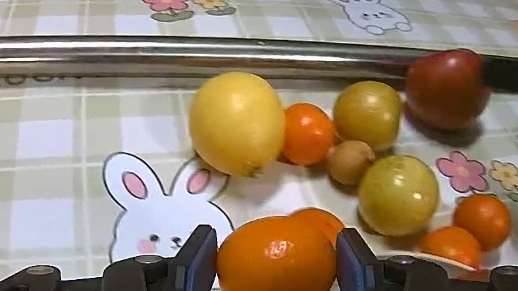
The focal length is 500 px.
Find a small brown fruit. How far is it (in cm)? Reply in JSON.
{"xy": [351, 164], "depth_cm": 28.5}
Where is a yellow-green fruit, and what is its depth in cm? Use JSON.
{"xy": [366, 114], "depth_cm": 29.7}
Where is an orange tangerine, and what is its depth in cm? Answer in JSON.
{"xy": [275, 275], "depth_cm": 13.1}
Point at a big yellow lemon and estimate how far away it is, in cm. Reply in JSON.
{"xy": [237, 123], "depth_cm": 25.9}
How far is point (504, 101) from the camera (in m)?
0.41
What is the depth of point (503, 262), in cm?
27.5
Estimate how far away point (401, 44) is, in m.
0.44
